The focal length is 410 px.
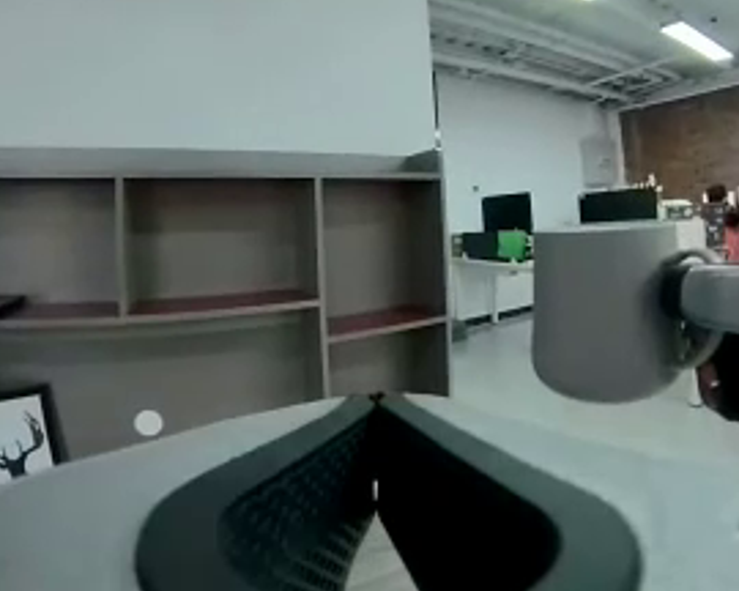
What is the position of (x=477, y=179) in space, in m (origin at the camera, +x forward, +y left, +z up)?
(3.886, -1.079, 1.130)

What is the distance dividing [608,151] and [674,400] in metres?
3.687

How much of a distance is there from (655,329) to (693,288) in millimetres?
37

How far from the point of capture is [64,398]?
65.3 cm

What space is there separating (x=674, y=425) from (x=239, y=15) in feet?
8.585

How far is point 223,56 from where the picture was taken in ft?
2.216

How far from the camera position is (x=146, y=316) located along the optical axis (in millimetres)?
584

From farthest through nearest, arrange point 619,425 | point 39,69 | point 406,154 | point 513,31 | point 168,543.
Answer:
point 513,31, point 619,425, point 406,154, point 39,69, point 168,543

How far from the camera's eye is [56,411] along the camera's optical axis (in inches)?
25.56

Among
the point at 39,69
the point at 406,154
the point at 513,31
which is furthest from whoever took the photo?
the point at 513,31

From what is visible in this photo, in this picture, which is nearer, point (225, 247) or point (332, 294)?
point (225, 247)

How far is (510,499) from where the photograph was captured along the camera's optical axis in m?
0.071

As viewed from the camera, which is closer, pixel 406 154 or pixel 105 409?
pixel 105 409

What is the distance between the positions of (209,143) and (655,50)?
184.95 inches

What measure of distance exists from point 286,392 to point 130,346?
302 mm

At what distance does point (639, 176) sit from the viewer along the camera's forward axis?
448.8 cm

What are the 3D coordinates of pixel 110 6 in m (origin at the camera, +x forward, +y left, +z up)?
(0.572, 0.495, 0.506)

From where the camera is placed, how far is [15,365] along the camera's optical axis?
609 mm

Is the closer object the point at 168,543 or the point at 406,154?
the point at 168,543

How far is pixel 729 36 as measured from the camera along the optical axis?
2.740m

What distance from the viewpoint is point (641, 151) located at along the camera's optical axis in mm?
4422

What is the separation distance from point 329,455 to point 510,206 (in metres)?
3.551

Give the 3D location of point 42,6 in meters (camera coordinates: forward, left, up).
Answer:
(0.520, 0.616, 0.486)
